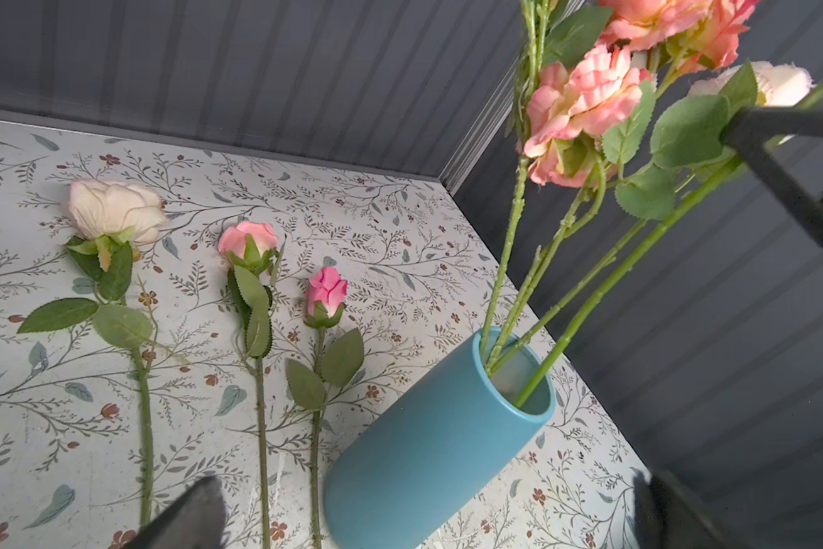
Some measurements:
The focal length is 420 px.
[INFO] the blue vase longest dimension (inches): 9
